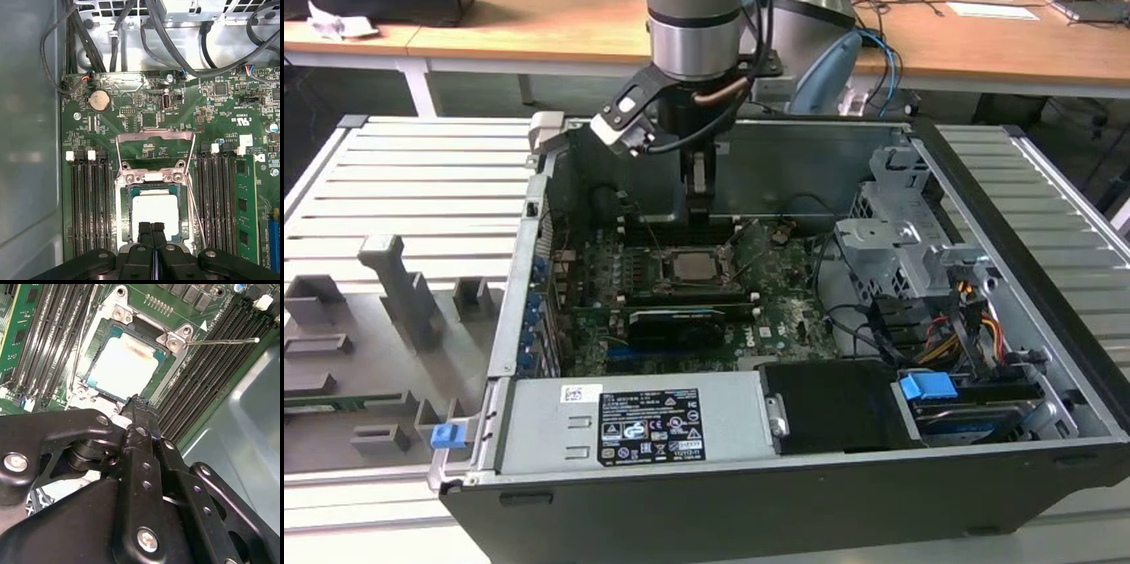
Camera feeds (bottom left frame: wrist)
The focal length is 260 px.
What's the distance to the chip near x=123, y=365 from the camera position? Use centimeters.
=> ~20.3 cm
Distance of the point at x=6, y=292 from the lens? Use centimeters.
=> ~16.8 cm
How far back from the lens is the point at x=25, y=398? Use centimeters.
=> ~21.0 cm
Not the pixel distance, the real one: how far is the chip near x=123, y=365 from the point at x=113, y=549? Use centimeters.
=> ~16.1 cm
